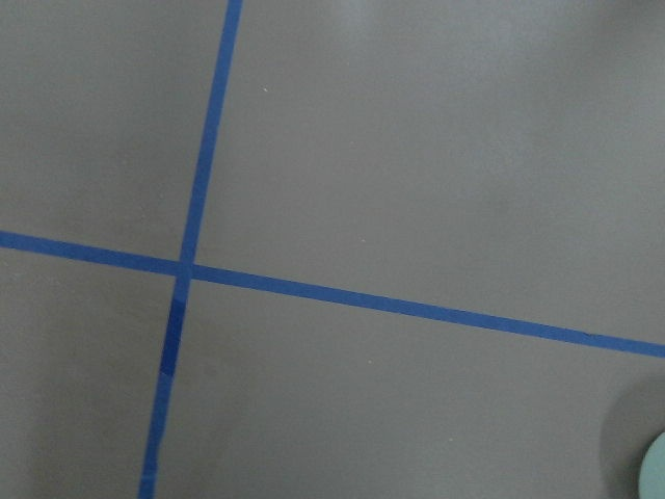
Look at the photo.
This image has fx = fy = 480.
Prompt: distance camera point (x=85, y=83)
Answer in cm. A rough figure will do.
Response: It's about 33 cm away.

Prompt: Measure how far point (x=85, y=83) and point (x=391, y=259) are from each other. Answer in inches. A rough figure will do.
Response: Approximately 10 in.

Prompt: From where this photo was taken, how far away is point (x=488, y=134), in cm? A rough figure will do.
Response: That's 37 cm.

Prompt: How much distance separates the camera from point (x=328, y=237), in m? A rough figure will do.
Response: Approximately 0.35 m.

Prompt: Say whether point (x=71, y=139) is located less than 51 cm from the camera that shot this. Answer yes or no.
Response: Yes

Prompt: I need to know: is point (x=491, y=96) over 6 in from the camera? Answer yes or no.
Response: Yes

